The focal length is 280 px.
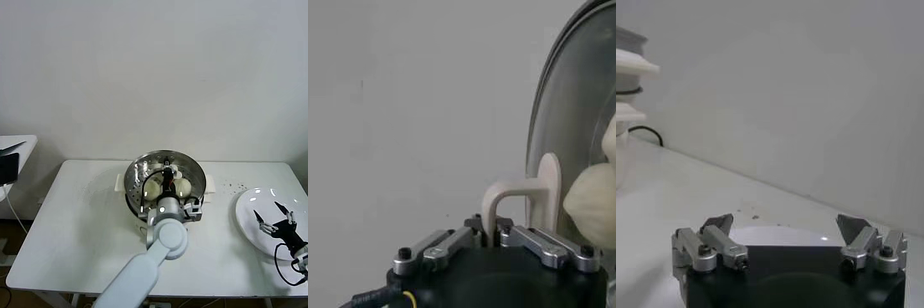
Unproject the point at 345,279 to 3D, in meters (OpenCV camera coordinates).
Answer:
(-0.206, 0.220, 0.487)

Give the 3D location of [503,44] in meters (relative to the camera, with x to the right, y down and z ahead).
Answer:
(0.068, -0.180, 0.454)

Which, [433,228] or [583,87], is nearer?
[583,87]

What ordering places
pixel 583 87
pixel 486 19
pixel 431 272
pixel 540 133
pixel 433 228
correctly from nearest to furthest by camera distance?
pixel 431 272 < pixel 583 87 < pixel 540 133 < pixel 486 19 < pixel 433 228

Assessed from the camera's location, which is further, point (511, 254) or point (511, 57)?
point (511, 57)

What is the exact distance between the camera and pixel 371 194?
1.561 feet

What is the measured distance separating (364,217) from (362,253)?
65 millimetres

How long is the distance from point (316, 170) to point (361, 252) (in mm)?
161

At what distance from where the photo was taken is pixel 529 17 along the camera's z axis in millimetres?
447

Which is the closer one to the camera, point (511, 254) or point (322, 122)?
point (511, 254)

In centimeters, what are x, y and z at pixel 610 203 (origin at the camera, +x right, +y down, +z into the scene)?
(12.3, 4.0, 22.3)

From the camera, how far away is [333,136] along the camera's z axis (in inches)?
18.38

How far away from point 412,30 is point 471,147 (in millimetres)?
214

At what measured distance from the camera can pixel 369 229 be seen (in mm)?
481

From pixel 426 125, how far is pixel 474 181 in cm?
12.4

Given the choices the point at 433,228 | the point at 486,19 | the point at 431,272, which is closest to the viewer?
the point at 431,272

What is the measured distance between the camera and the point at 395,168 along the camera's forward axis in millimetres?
473

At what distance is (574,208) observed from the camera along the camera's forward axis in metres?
0.247

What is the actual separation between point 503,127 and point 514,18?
17.6cm

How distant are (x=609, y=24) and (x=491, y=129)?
0.290 metres

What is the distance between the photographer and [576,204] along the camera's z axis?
0.246 metres

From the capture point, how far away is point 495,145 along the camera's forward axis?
47.3cm

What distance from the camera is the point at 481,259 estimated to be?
163mm
